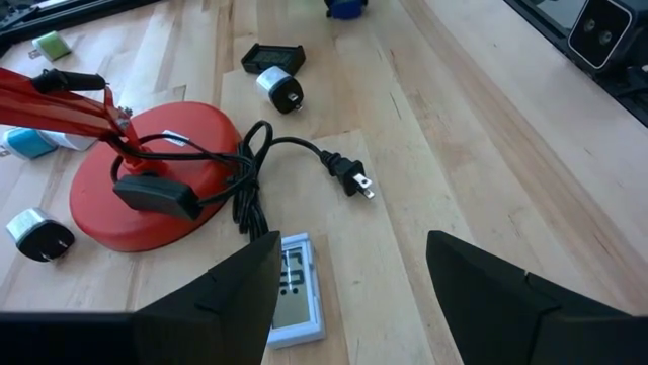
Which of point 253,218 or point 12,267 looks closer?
point 253,218

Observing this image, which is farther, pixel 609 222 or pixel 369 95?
pixel 369 95

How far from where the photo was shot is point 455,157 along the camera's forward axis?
24.0cm

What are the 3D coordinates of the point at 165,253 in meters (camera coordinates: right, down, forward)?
(-0.119, 0.050, 0.241)

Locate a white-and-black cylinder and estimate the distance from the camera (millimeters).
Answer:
(277,86), 289 millimeters

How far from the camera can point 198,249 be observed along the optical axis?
238 millimetres

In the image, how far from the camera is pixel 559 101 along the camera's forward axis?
25.1 cm

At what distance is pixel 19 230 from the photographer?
9.66 inches

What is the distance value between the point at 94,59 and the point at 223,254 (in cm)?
42.0

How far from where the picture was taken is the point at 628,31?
0.725 feet

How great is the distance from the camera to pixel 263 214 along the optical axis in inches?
9.57

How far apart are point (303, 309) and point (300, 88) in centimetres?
19.4

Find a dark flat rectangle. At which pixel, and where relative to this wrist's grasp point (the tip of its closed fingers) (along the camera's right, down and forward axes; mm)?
(272, 54), offset (-68, -160, 241)

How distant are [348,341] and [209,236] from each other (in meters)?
0.127

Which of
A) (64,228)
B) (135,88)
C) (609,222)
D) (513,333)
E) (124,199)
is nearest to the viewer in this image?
(513,333)

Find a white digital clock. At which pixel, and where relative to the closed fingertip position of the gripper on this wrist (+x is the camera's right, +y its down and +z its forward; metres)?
(294,287), offset (-0.030, 0.041, 0.084)

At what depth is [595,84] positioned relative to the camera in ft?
0.833

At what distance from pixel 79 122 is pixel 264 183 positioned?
125 millimetres

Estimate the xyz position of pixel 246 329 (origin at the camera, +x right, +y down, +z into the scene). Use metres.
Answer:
(-0.018, 0.032, 0.073)

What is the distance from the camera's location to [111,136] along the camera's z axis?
212 millimetres
